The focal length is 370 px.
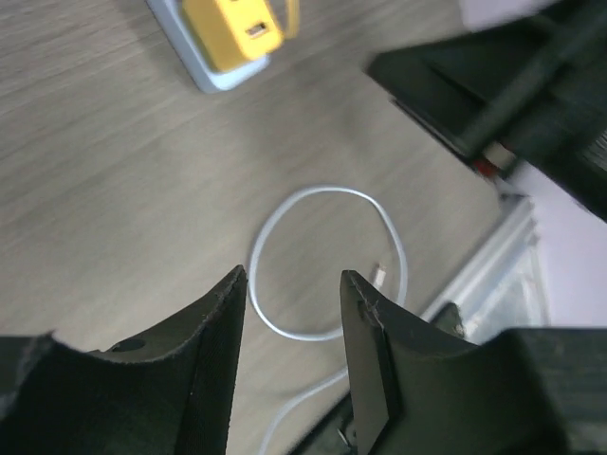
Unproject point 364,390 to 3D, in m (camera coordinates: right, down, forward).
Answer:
(0.015, 0.041, 0.094)

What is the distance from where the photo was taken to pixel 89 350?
22.6cm

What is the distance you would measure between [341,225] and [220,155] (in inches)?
4.93

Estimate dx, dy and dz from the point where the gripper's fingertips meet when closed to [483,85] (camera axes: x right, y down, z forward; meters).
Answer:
(0.089, -0.087, 0.027)

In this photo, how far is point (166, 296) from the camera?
0.814 ft

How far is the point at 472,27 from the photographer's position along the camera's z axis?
38.6 centimetres

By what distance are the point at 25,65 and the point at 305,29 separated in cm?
18.1

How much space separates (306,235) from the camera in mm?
308

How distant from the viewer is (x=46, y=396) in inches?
1.31

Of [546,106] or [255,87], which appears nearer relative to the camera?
[546,106]

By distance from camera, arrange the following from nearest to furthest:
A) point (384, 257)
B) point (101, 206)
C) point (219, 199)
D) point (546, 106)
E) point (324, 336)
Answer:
point (546, 106) < point (101, 206) < point (219, 199) < point (324, 336) < point (384, 257)

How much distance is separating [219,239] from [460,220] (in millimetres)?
295

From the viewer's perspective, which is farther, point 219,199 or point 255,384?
point 255,384

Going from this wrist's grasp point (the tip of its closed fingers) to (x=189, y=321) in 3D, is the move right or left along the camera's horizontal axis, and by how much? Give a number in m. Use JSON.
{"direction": "left", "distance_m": 0.024}

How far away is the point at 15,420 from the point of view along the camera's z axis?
0.03 m

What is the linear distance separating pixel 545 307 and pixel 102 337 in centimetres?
64.1

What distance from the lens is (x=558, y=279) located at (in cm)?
57.0

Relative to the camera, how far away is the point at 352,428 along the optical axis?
0.37 m

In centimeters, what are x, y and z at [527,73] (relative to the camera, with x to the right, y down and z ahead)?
(9.8, -6.9, 16.2)

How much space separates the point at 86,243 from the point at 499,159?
23.0 cm

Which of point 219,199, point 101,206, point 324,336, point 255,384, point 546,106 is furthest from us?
point 324,336

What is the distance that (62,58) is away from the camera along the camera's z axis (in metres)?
0.20

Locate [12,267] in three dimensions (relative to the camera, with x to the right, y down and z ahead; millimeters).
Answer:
(-157, 20, 198)

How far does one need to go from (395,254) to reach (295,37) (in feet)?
0.72

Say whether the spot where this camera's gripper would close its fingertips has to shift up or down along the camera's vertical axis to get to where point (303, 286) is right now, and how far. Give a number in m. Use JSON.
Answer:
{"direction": "down", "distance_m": 0.030}

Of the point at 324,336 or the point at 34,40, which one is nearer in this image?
the point at 34,40

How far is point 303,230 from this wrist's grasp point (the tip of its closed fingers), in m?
0.16
